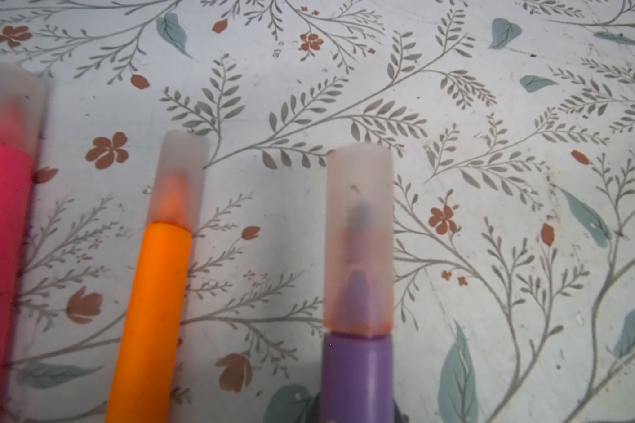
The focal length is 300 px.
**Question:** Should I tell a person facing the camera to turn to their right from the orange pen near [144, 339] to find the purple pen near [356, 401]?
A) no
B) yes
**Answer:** A)

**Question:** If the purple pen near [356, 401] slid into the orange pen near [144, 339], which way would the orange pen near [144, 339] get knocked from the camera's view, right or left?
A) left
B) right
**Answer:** A)

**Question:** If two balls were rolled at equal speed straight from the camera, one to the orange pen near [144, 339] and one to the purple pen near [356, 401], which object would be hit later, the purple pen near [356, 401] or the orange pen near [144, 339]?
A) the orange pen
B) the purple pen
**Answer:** A)

